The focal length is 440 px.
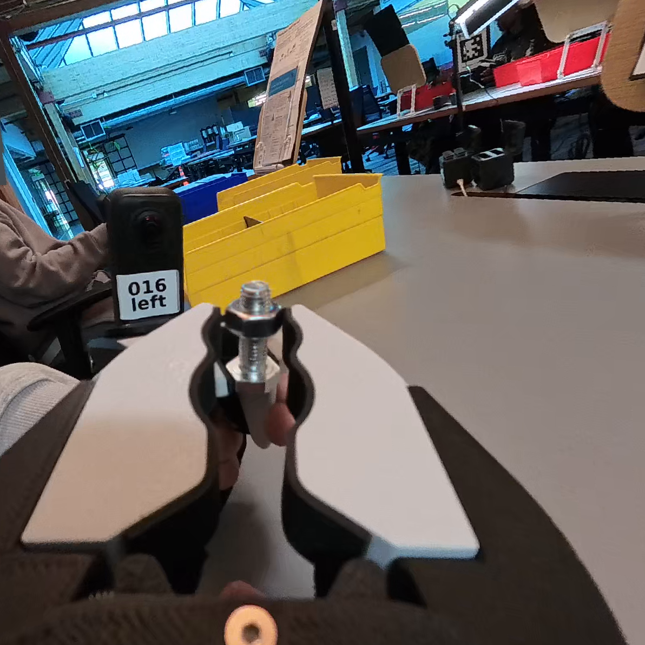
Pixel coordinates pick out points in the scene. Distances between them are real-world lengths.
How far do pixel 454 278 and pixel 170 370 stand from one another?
0.444 meters

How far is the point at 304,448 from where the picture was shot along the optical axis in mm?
80

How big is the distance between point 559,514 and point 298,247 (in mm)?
417

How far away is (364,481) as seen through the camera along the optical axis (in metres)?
0.076

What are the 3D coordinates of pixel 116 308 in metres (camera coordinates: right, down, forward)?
(-0.133, -0.008, 0.261)

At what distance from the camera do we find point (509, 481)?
0.080 meters

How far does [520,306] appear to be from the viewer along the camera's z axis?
0.414 meters

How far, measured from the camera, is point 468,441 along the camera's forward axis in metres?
0.087

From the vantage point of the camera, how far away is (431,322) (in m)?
0.428

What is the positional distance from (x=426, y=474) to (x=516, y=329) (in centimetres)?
33.3

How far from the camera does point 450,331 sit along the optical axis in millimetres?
404

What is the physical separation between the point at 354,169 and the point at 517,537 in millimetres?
1896

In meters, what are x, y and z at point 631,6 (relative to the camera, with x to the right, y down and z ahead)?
(0.249, -0.261, 0.417)

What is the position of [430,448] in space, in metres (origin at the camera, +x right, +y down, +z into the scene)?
(0.019, 0.024, 0.085)

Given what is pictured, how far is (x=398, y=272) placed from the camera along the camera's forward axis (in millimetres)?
554

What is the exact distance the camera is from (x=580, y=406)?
11.45 inches
